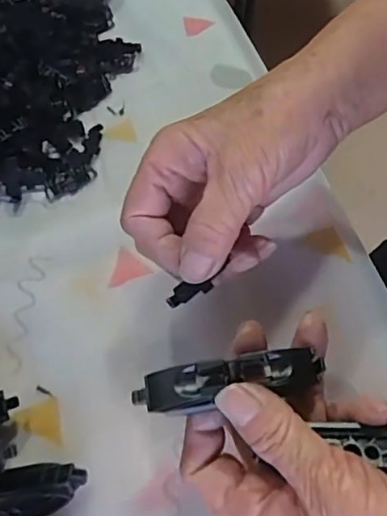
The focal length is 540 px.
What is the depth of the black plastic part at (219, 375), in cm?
23.5
